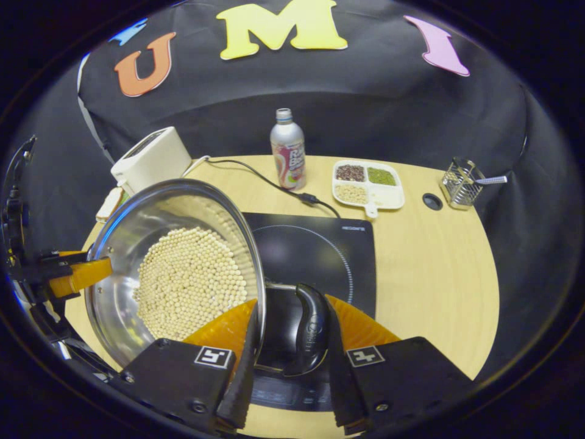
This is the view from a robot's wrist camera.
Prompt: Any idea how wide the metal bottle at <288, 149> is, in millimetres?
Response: 62 mm

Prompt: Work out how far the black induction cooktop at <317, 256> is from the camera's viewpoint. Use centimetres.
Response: 27.4 cm

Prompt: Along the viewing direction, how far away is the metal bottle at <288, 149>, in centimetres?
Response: 33.9 cm

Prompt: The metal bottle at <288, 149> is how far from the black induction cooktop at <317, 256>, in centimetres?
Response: 22.3 cm

